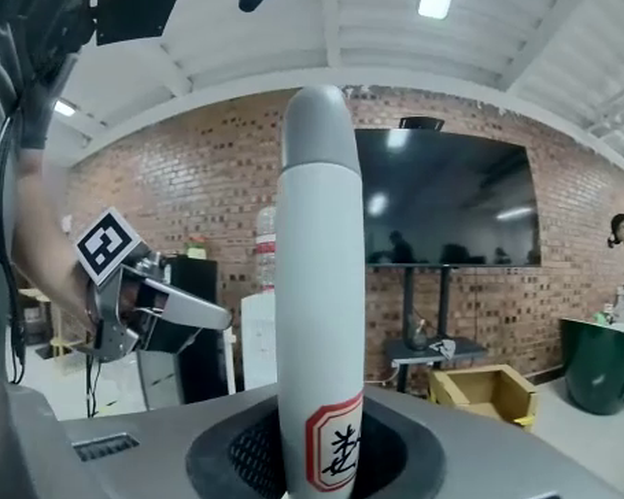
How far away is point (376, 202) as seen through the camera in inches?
38.92

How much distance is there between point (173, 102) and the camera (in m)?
1.796

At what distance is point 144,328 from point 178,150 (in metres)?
2.096

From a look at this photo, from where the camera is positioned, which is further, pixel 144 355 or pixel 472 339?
pixel 472 339

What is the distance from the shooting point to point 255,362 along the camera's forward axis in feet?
3.190

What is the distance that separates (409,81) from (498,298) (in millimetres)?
1994

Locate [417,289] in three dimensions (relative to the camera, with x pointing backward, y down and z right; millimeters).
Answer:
(-1309, 274, 732)

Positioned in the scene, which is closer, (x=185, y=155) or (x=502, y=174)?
(x=502, y=174)

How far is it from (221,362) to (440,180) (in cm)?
192.1

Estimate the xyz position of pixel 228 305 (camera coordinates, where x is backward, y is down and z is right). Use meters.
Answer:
(-1.460, 0.409, -0.631)

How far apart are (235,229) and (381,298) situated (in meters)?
1.174

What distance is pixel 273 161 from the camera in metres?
1.540

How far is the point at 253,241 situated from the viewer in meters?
1.486

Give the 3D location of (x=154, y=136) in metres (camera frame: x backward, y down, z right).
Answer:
(-1.764, -1.213, -1.657)

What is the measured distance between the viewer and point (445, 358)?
75.9 centimetres

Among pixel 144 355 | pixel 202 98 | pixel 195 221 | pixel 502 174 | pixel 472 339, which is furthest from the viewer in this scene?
pixel 202 98

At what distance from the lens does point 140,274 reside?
18.5 centimetres

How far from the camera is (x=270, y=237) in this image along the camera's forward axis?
1061 mm

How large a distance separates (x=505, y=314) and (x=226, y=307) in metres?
2.182

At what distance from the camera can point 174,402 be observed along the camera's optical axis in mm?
963

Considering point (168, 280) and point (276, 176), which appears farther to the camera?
point (276, 176)

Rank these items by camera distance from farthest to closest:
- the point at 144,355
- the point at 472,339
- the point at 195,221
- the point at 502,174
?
1. the point at 195,221
2. the point at 472,339
3. the point at 144,355
4. the point at 502,174

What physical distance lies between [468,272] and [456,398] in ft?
3.355
